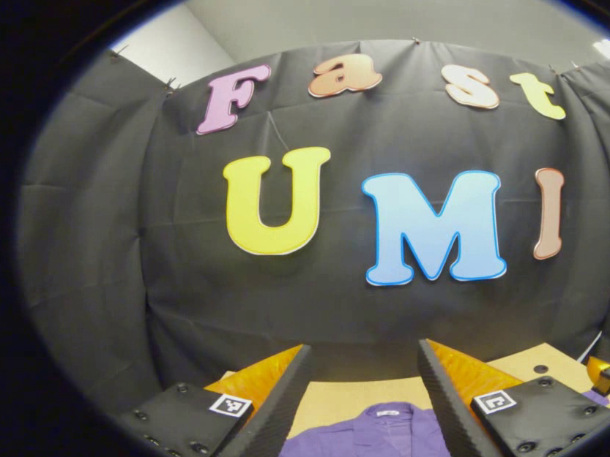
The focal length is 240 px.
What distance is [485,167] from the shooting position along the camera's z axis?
0.52m

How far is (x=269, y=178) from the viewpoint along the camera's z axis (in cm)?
74.8

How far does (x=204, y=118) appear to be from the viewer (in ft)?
2.84

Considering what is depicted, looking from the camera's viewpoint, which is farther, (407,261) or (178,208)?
(178,208)

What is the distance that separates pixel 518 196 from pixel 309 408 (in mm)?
966

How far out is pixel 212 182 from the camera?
0.80 metres

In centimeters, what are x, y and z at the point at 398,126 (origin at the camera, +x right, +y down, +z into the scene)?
(26.9, -36.5, 62.1)

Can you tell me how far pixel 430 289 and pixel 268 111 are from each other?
0.87 meters

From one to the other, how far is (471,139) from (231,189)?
2.648ft

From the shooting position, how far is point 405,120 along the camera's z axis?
0.61m

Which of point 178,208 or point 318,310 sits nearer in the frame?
point 318,310

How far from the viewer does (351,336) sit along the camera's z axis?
2.053 ft

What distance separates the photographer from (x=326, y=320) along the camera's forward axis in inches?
25.59

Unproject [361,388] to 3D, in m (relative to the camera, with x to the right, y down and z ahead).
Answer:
(0.140, 0.576, 0.563)

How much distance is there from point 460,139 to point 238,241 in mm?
802

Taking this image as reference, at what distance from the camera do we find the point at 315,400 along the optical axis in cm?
53.3

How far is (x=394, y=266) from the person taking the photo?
597mm

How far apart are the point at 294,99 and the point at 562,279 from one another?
3.958ft

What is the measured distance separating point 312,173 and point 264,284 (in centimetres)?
41.1

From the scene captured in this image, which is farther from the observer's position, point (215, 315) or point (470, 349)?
point (215, 315)

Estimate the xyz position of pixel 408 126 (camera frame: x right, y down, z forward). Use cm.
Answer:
(29.9, -36.6, 60.9)
